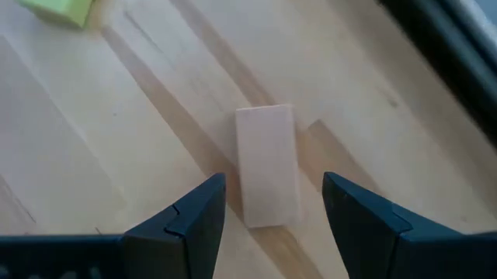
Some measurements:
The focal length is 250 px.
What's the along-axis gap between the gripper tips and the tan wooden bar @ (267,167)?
0.030 m.
